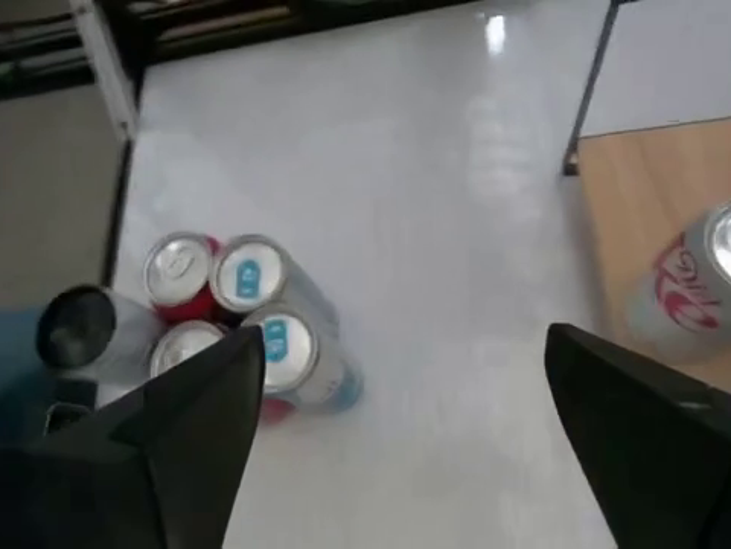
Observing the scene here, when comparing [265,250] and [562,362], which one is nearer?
[562,362]

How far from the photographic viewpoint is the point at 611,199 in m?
0.37

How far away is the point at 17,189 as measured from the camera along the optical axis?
2.006 feet

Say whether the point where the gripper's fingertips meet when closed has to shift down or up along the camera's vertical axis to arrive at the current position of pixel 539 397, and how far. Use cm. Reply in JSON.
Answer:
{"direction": "down", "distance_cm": 7.5}

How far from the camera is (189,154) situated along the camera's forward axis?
0.53 metres

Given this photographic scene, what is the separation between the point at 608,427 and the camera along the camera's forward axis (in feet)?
0.28

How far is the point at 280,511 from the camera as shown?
0.39 metres

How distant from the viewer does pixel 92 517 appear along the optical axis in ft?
0.16

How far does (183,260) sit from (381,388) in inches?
7.25

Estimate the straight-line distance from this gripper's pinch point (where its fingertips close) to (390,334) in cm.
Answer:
31.0

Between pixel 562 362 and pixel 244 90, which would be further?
pixel 244 90

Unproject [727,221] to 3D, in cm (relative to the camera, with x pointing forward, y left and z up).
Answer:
(23.1, -16.9, 2.5)

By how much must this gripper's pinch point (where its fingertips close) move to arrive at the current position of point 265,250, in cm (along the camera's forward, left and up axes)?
(20.2, 7.2, 3.3)

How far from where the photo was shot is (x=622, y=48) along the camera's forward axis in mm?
469

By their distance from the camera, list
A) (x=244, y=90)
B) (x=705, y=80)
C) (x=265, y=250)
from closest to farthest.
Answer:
(x=265, y=250) → (x=705, y=80) → (x=244, y=90)

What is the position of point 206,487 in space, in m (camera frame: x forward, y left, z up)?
(0.076, 0.025, -0.033)

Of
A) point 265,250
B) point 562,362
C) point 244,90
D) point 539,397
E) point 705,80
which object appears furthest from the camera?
point 244,90

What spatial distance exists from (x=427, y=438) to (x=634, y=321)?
0.561 ft

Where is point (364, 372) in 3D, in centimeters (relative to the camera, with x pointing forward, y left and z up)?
(41.0, 0.1, -8.1)

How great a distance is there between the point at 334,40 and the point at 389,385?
1.254ft

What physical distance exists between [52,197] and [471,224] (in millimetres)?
493

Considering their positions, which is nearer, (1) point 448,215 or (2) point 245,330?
(2) point 245,330

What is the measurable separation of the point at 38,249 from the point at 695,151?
2.200ft

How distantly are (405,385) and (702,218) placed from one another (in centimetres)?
23.8

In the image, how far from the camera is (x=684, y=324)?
0.26m

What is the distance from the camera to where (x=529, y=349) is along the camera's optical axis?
39.0 centimetres

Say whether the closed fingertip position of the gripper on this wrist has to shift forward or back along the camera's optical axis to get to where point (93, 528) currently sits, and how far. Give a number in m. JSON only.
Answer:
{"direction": "back", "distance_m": 0.060}
